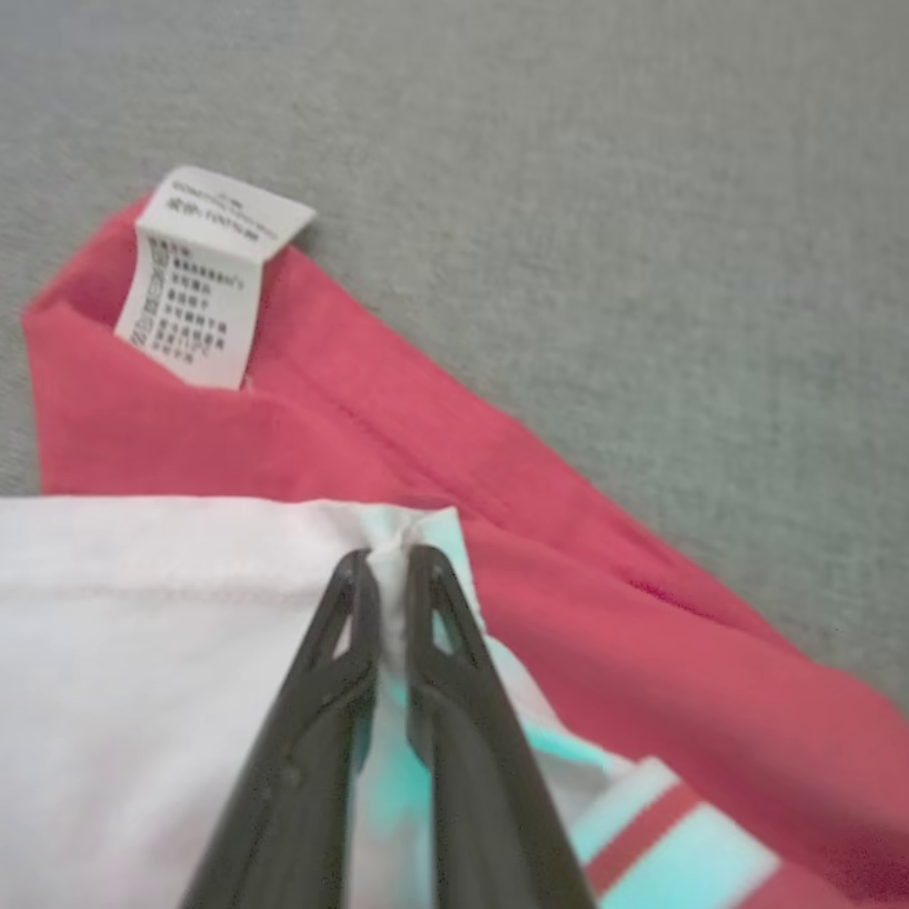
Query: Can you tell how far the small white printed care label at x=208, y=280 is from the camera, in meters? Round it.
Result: 0.13
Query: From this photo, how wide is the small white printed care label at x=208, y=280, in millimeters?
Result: 25
